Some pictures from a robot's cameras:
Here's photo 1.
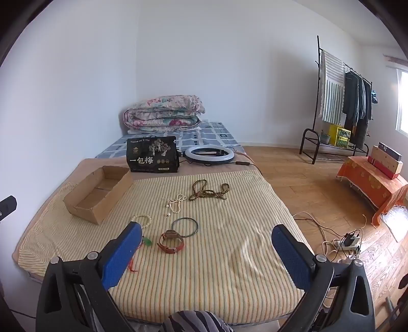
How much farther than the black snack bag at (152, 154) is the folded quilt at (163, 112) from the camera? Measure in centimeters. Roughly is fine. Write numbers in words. Sixty-four centimetres
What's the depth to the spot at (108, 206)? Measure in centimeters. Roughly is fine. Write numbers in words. Forty-two centimetres
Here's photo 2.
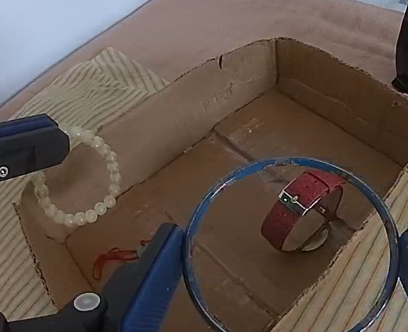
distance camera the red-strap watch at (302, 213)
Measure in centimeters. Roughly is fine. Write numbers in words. Twenty centimetres
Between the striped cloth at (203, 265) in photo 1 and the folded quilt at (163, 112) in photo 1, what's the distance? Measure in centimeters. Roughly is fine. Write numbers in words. One hundred thirty centimetres
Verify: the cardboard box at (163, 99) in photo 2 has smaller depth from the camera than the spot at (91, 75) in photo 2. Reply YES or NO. YES
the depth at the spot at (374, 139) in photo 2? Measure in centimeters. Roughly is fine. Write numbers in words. Twenty-eight centimetres
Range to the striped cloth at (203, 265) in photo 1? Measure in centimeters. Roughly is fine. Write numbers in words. Thirty centimetres
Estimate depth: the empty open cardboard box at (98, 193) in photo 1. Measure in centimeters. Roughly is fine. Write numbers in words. Fifty centimetres
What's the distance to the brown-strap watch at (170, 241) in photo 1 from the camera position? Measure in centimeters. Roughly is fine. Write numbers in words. Thirty-six centimetres
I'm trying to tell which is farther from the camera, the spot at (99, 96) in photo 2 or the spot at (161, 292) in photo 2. The spot at (99, 96) in photo 2
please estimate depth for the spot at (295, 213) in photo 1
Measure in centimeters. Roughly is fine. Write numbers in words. Eighty-nine centimetres
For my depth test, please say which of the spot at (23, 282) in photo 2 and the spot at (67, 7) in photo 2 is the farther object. The spot at (67, 7) in photo 2
